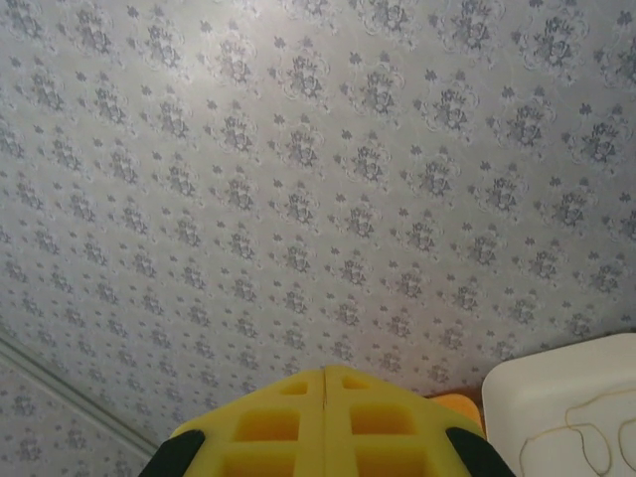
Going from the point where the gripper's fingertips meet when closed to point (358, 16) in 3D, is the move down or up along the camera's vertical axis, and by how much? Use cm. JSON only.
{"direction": "up", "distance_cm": 27.3}

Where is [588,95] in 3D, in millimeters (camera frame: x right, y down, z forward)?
(292, -155, 416)

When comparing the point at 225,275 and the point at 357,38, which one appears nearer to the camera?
the point at 357,38

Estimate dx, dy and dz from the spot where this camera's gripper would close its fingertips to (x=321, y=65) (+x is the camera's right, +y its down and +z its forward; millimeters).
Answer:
(1, -234, 348)

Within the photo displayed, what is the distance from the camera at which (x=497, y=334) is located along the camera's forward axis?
2.000 ft

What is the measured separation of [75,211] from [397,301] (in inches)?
20.68

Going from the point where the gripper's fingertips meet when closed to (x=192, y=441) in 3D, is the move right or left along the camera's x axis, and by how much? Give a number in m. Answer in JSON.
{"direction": "left", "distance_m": 0.022}

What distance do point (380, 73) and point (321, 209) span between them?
0.625 feet

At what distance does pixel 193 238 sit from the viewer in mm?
601

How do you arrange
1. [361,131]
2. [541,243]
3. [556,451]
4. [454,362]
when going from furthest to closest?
[454,362], [556,451], [541,243], [361,131]

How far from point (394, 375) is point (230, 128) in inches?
19.64

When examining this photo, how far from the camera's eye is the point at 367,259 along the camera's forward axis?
57.2 centimetres

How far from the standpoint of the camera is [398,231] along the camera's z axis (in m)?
0.539

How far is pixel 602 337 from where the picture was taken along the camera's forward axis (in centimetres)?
58.2

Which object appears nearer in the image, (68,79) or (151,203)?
(68,79)

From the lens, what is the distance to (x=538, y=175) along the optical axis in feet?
1.539

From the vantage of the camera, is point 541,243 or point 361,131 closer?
point 361,131

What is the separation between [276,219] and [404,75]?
0.833 feet

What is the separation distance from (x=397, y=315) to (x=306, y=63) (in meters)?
0.394

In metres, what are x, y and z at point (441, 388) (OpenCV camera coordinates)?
(0.220, 0.268, 0.694)

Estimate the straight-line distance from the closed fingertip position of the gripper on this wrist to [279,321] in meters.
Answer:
0.586

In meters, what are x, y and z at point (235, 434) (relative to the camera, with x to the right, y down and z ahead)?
(-0.015, 0.034, 0.067)

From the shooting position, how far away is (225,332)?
0.701 m

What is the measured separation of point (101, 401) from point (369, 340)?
0.665 meters

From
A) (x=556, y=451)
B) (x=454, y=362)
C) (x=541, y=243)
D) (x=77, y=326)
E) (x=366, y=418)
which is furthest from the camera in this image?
(x=77, y=326)

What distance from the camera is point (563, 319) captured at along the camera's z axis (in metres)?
0.575

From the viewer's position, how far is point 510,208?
1.630 feet
